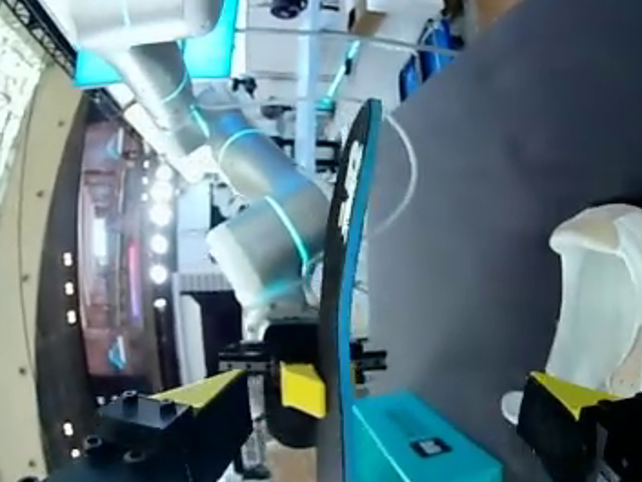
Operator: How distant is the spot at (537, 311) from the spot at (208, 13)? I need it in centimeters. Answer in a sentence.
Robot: Measured in 3D, the distance from the spot at (208, 13) to the spot at (537, 311) is 50.0 centimeters.
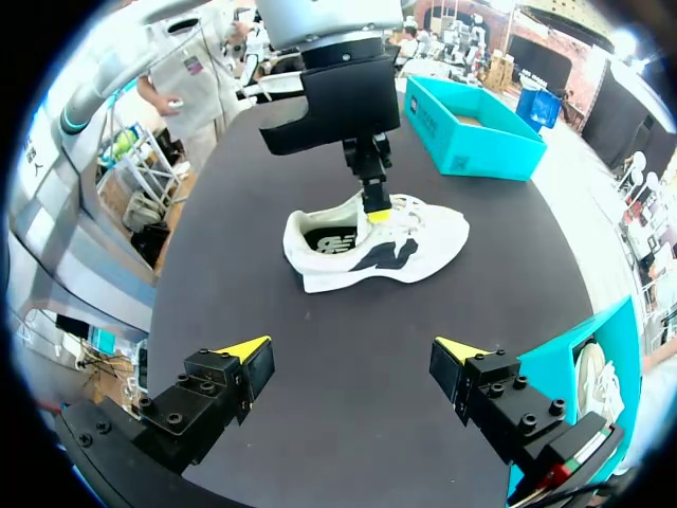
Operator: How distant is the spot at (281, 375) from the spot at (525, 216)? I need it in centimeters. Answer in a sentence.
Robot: Measured in 3D, the distance from the spot at (525, 216) to the spot at (281, 375) is 58.8 centimeters.
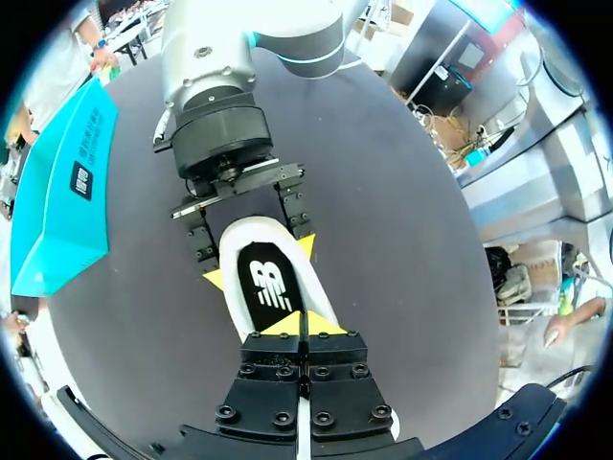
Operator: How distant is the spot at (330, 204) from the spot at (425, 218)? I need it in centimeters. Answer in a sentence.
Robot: Measured in 3D, the distance from the spot at (425, 218) to the spot at (330, 204) is 16.8 centimeters.
